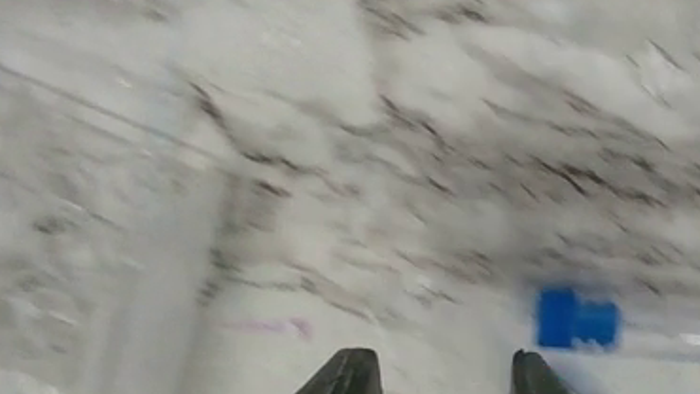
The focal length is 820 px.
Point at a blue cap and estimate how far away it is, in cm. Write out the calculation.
Position in the image: (576, 321)
Edges: (535, 316), (621, 319)
Size in pixels = sqrt((621 - 535)^2 + (319 - 316)^2) = 86 px
True size ≈ 1.7 cm
Depth = focal length * true size / size in pixels = 820 * 1.7 / 86 = 16.2 cm
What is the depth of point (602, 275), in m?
0.174
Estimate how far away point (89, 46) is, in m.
0.165
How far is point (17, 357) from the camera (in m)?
0.212
